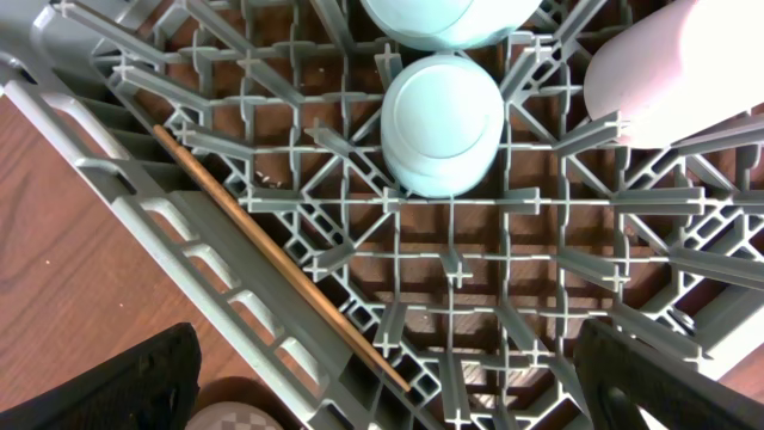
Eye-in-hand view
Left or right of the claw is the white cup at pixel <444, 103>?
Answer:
right
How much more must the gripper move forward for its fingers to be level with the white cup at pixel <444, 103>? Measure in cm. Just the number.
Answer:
11.1
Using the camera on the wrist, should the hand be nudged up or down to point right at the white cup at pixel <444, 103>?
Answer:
up
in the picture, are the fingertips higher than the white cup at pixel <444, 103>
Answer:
no
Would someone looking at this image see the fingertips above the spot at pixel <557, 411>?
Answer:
yes
